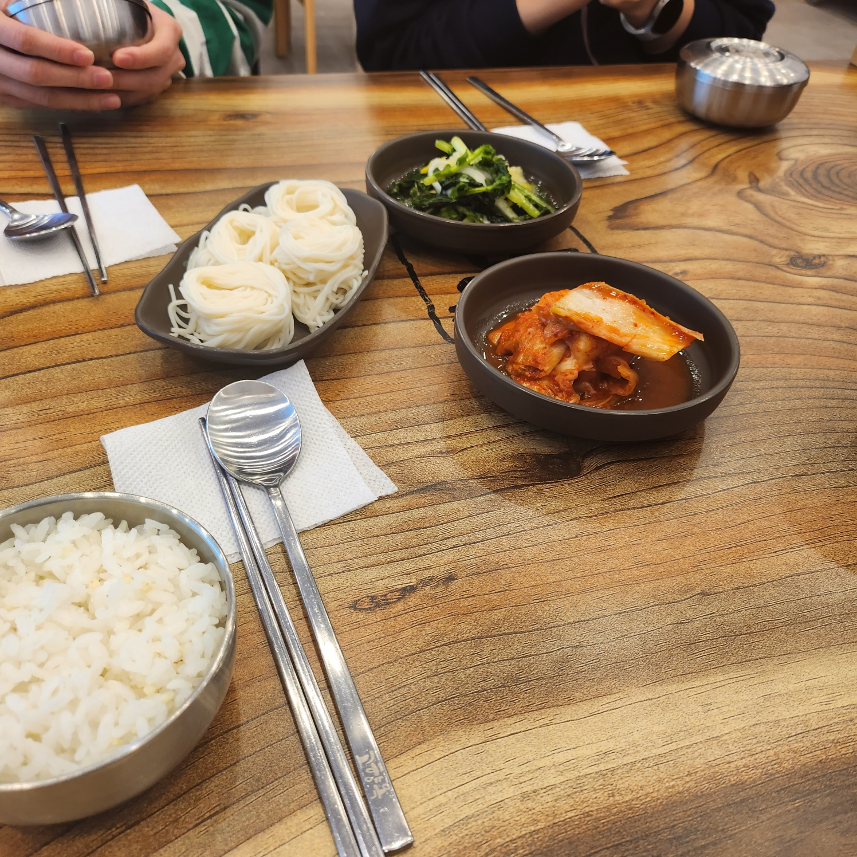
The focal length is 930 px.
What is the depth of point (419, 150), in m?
0.64
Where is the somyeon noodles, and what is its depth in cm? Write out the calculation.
Location: (270, 270)
Endpoints: (174, 335), (352, 212)
Span in the image = sqrt((352 - 174)^2 + (335 - 212)^2) = 216 px
Real span ≈ 11.8 cm
Distance = focal length * real span / span in the image = 930 * 11.8 / 216 = 50.8 cm
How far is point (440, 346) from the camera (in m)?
0.52
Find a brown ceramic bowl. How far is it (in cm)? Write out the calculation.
Location: (573, 273)
Endpoints: (455, 314), (735, 371)
Span in the image = sqrt((735 - 455)^2 + (371 - 314)^2) = 286 px
Real span ≈ 15.3 cm
Distance = focal length * real span / span in the image = 930 * 15.3 / 286 = 49.8 cm
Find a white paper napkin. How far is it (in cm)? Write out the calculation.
Location: (199, 489)
Endpoints: (111, 466), (384, 474)
Span in the image = sqrt((384 - 111)^2 + (474 - 466)^2) = 273 px
Real span ≈ 12.9 cm
Distance = focal length * real span / span in the image = 930 * 12.9 / 273 = 43.9 cm
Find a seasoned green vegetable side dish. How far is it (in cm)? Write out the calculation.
Location: (471, 187)
Endpoints: (394, 181), (552, 205)
Span in the image = sqrt((552 - 394)^2 + (205 - 181)^2) = 160 px
Real span ≈ 10.2 cm
Distance = focal length * real span / span in the image = 930 * 10.2 / 160 = 59.3 cm
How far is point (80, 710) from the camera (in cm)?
33.1
